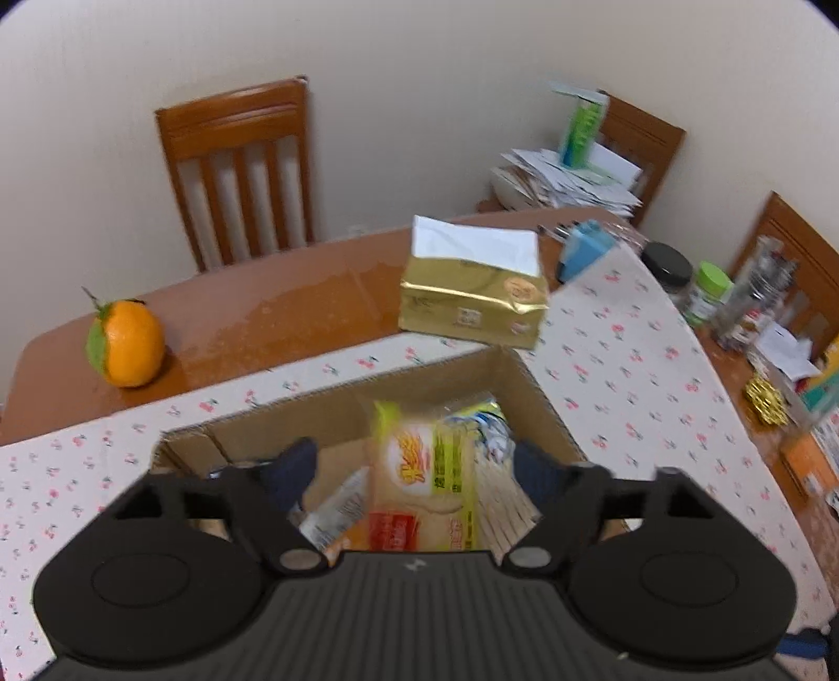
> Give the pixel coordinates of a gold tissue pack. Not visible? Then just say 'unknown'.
(472, 304)
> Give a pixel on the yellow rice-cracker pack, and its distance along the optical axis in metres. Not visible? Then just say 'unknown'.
(425, 472), 0.242 meters
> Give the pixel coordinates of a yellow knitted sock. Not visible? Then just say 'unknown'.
unknown
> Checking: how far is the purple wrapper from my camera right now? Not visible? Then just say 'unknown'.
unknown
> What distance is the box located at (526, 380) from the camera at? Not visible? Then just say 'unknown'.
0.254 meters
